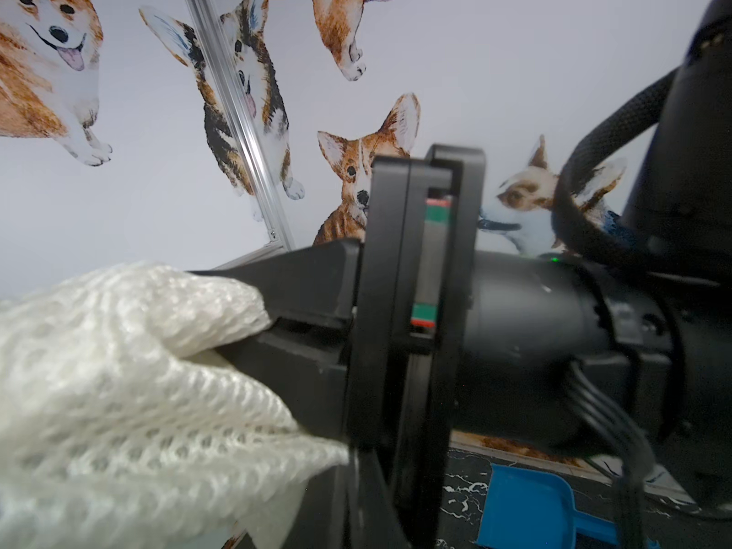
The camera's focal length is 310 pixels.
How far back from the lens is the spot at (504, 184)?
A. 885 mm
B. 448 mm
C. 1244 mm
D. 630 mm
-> B
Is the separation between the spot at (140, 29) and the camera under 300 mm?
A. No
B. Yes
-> A
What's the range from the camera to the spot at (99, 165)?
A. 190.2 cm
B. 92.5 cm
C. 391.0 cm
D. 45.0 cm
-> D
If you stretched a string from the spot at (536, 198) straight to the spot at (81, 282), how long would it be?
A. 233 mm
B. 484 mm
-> B
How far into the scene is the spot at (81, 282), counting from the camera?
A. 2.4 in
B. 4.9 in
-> A
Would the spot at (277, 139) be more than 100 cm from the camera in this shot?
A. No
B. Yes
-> A
